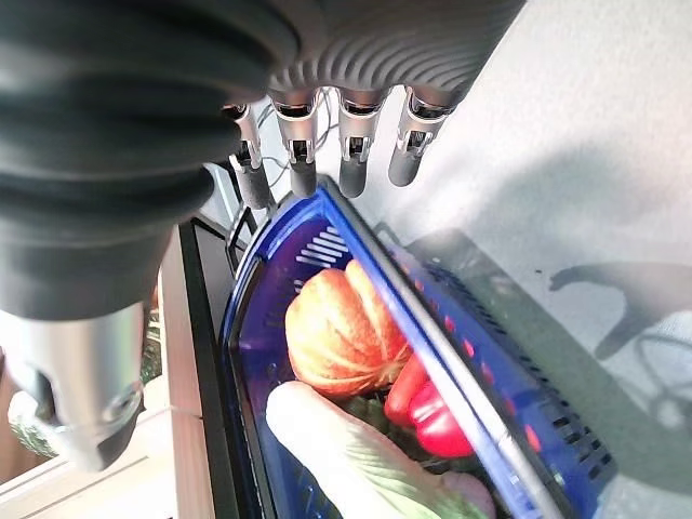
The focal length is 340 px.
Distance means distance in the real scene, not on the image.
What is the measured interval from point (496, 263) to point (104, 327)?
61.4 centimetres

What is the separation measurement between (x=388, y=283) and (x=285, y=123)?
0.561 feet

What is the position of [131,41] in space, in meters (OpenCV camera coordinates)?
(-0.024, -0.029, 0.043)

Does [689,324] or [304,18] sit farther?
[689,324]

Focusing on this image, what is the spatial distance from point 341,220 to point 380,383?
0.829 feet

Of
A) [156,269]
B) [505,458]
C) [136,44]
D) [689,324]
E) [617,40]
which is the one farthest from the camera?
[617,40]

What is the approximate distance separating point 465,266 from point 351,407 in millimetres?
335

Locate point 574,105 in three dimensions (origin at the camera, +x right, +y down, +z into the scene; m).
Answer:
(0.391, -0.271, 0.545)

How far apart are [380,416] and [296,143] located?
392mm

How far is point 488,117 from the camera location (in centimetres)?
64.8

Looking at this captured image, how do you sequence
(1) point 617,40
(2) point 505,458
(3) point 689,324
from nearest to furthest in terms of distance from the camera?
(2) point 505,458, (3) point 689,324, (1) point 617,40

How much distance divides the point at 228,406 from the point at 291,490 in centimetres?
12.6

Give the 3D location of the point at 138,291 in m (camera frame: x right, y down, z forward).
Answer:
(-0.036, 0.003, 0.066)

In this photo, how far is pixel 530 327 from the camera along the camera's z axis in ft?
1.730

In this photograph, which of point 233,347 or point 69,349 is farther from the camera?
point 233,347

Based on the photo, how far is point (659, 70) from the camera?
0.469 m

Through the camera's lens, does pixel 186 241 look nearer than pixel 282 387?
No

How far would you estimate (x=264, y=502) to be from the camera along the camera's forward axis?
38.1cm

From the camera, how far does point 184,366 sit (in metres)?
0.440

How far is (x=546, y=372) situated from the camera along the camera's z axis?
1.640 feet

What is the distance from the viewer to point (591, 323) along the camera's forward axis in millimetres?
475

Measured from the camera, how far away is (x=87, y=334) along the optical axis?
0.063 m

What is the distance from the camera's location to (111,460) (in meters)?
0.078
